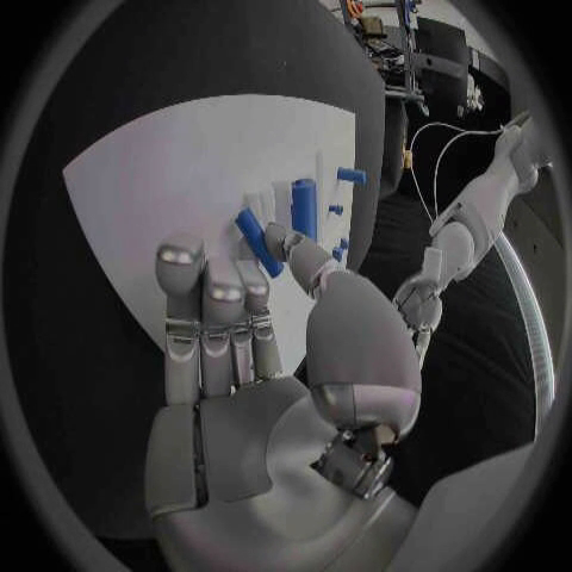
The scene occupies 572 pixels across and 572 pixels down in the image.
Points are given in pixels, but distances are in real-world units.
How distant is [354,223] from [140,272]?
44.1 centimetres

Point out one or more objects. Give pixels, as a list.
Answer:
- short blue peg (252, 242)

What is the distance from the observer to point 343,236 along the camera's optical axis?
0.320m

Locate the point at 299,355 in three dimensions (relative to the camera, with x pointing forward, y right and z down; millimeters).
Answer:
(334, 41, 123)

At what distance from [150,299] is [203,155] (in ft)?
0.277

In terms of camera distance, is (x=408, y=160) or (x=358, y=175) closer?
(x=358, y=175)

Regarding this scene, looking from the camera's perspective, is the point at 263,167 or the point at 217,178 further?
the point at 263,167

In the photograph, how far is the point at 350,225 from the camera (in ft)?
1.204

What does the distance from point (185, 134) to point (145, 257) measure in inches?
2.60

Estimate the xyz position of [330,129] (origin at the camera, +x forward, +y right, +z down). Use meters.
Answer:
(0.172, 0.068, -0.170)

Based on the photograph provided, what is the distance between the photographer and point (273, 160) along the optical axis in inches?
4.99

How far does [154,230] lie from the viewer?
0.077 m

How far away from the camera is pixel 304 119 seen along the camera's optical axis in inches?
5.30

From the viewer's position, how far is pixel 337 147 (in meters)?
0.198

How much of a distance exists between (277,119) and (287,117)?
0.60 inches

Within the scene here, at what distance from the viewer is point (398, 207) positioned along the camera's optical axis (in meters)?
1.900

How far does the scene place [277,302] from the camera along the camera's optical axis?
20.0 centimetres

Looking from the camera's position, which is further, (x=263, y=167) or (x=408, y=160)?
(x=408, y=160)
